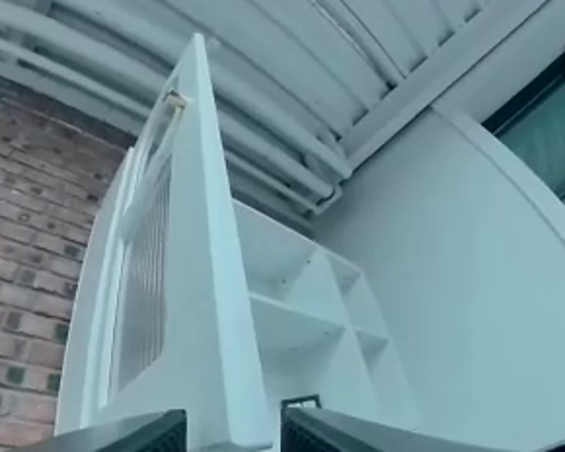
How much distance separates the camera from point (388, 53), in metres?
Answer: 1.646 metres
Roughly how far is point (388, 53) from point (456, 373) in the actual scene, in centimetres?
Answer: 171.0 centimetres
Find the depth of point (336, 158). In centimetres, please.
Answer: 157.7 centimetres
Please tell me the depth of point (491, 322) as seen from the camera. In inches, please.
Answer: 41.9 inches
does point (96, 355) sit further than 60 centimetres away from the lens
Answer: Nope
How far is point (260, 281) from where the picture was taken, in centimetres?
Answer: 106.3 centimetres
